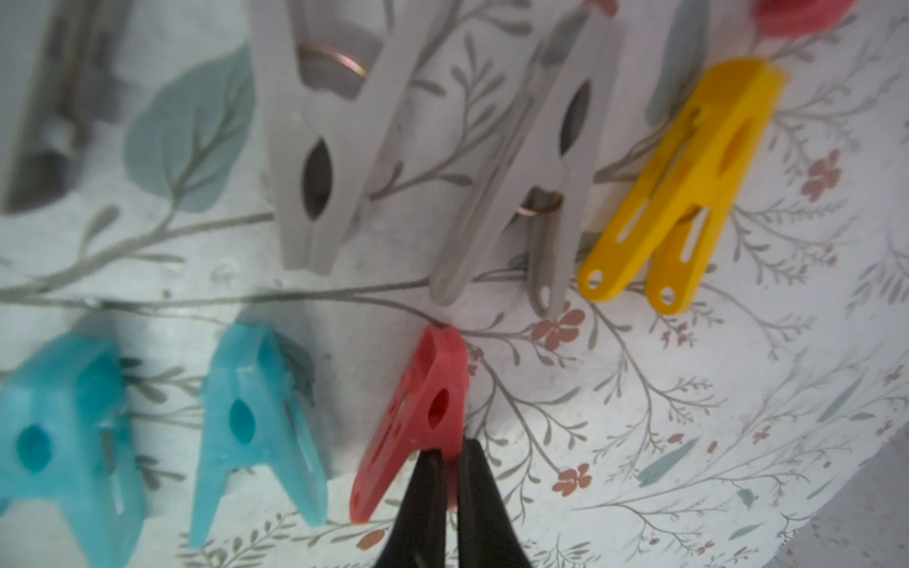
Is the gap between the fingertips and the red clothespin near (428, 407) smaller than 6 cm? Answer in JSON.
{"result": true}

